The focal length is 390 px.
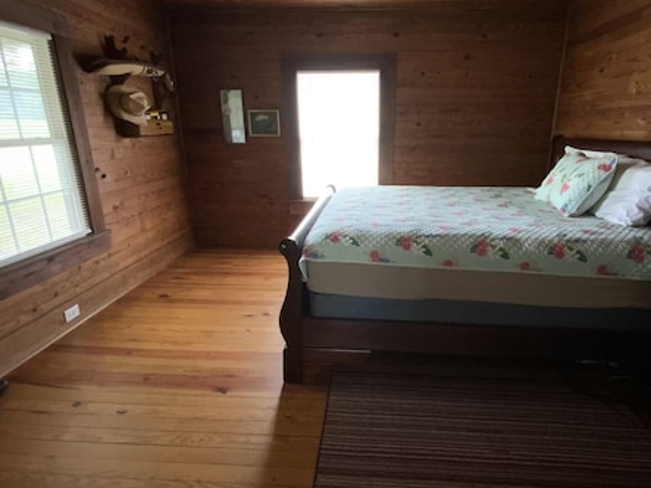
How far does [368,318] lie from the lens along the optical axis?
2.02 meters

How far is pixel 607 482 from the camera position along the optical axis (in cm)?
145

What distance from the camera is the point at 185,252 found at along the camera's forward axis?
430 centimetres

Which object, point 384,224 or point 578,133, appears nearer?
point 384,224

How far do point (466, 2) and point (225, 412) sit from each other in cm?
378

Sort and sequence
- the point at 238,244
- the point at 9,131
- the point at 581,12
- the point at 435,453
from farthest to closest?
the point at 238,244, the point at 581,12, the point at 9,131, the point at 435,453

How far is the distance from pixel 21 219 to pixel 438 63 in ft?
11.6

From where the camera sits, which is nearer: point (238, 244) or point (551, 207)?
point (551, 207)

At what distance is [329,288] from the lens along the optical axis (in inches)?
78.3

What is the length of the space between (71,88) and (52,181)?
2.07 ft

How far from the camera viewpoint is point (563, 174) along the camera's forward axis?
2.53 meters

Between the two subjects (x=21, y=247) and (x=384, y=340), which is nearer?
(x=384, y=340)

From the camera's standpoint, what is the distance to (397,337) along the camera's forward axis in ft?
6.60

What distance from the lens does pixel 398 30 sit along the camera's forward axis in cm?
366

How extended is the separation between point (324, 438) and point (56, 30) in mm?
2896

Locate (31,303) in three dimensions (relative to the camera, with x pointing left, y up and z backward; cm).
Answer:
(176, -36, -247)

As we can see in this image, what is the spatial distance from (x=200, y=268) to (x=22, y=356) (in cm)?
160

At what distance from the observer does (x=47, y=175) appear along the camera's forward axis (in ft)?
8.52

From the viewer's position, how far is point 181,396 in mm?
2060

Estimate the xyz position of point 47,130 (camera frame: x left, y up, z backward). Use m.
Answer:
(1.75, 0.73, -2.58)

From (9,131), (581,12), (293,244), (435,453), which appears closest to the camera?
(435,453)

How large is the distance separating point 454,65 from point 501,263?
8.63ft

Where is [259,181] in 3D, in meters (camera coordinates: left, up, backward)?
(0.69, 0.67, -4.23)
